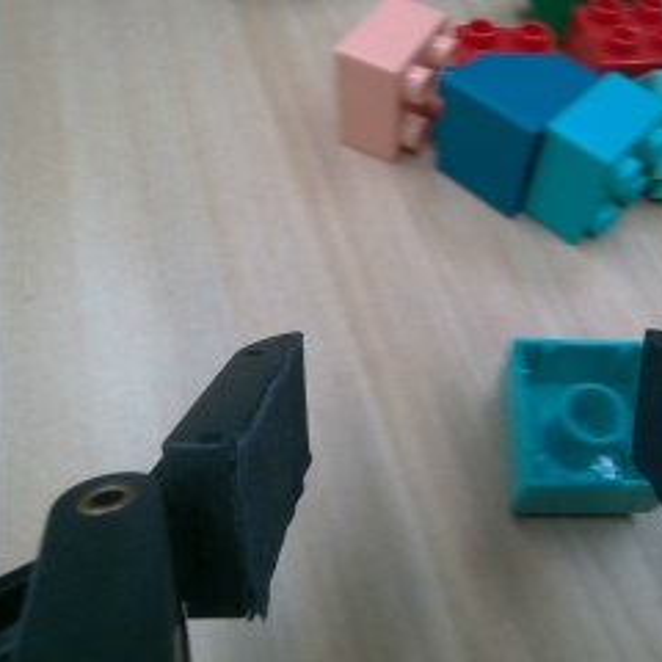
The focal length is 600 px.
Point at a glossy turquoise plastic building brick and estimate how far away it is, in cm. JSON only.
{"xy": [569, 398], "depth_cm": 11.7}
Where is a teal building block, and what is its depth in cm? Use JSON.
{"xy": [605, 139], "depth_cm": 14.7}
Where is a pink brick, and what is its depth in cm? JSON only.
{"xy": [390, 56], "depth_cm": 15.7}
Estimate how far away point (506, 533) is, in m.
0.129
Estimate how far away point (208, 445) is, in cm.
6.6
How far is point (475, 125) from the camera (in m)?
0.158
